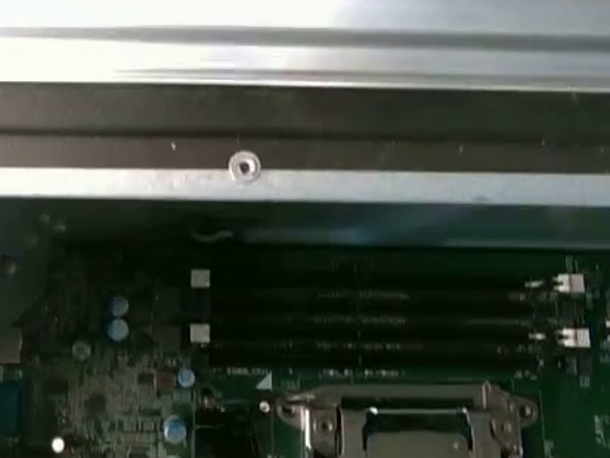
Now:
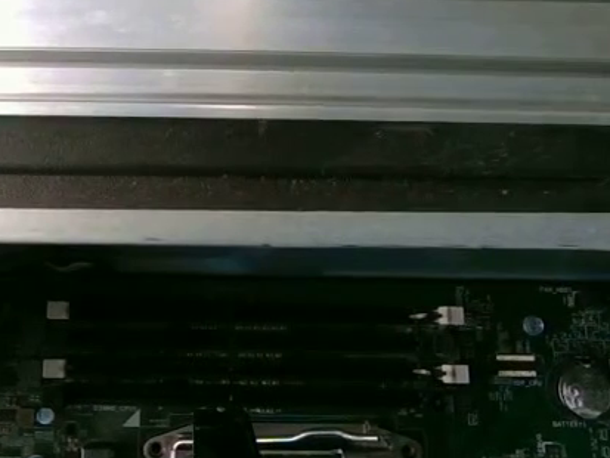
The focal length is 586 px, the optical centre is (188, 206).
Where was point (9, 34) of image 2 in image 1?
[118, 11]
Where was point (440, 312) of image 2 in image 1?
[561, 280]
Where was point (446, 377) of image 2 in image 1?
[568, 340]
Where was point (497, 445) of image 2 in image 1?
[607, 405]
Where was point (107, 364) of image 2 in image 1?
[240, 329]
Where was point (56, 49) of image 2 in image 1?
[165, 26]
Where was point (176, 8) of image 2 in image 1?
out of view
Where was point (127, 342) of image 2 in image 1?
[258, 308]
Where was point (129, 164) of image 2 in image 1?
[458, 133]
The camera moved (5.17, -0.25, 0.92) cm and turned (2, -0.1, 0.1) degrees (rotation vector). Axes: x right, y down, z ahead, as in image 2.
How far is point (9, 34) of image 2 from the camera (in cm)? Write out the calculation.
Match in image 1: (118, 11)
Lens distortion: small
Without the rotation = (118, 11) rotated by (-2, 0.1, -0.1) degrees = (119, 34)
Parallax in x = 119 − 9 = 110 px
Pixels from centre = 119 − 188 = -69 px
Depth = (focal length × move right − pixels from centre × move ahead) / parallax = (586 × 5.17 − (-69) × 0.92) / 110 = (3029.62 − (-63.48)) / 110 = 3093.1 / 110 = 28.1 cm
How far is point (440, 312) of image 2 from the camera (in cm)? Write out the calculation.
Match in image 1: (561, 280)
Lens distortion: small
Without the rotation = (561, 280) rotated by (-2, 0.1, -0.1) degrees = (564, 300)
Parallax in x = 564 − 440 = 124 px
Pixels from centre = 564 − 188 = 376 px
Depth = (focal length × move right − pixels from centre × move ahead) / parallax = (586 × 5.17 − 376 × 0.92) / 124 = (3029.62 − 345.92) / 124 = 2683.7 / 124 = 21.6 cm
